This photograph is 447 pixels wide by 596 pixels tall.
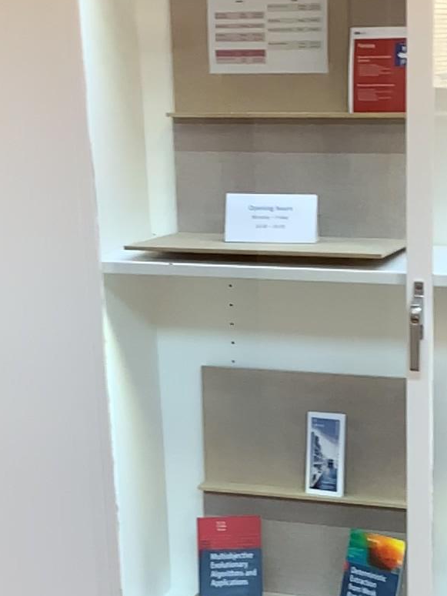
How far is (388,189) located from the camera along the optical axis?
285 centimetres

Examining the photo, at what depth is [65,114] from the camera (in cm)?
275

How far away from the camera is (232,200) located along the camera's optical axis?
2949 millimetres

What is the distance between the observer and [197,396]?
3.20m

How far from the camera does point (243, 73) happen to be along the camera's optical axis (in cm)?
296

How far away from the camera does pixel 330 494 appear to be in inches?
121

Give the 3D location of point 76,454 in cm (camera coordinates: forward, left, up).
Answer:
(292, 35, -37)

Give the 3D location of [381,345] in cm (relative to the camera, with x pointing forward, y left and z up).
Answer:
(300, -39, -11)

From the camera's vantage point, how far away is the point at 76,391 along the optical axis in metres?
2.89

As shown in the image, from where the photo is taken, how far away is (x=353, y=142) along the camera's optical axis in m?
2.89

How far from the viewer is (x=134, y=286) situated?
310 cm
